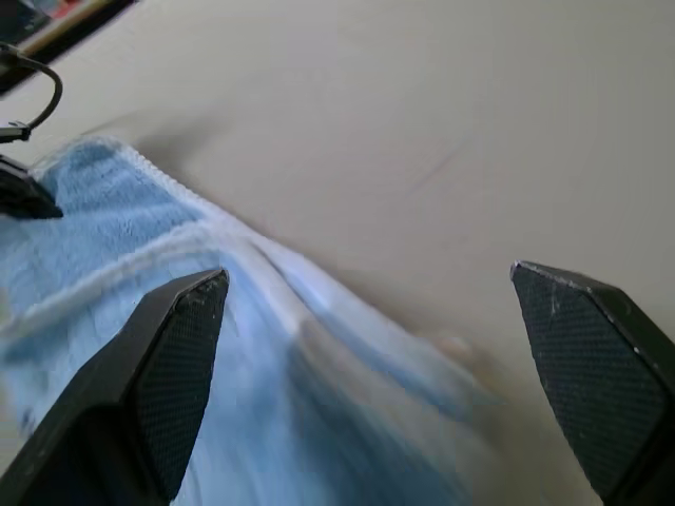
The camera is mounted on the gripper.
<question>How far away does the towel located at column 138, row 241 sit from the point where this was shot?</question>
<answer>0.19 m</answer>
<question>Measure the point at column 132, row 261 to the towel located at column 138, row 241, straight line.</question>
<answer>0.02 m</answer>
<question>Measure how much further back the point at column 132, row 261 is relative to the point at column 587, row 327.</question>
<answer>0.10 m</answer>
